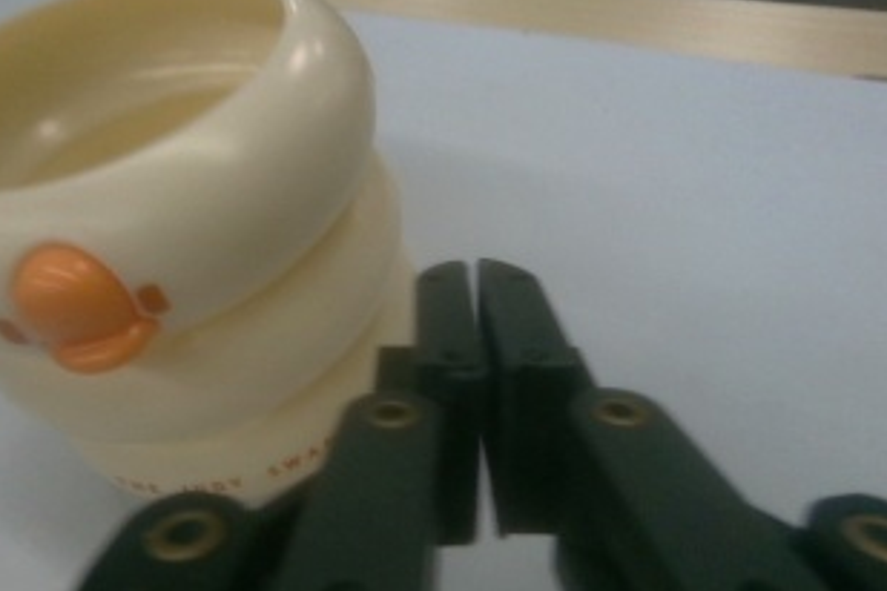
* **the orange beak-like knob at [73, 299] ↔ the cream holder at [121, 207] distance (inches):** 0.6
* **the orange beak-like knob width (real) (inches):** 0.9
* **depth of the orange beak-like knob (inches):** 3.6
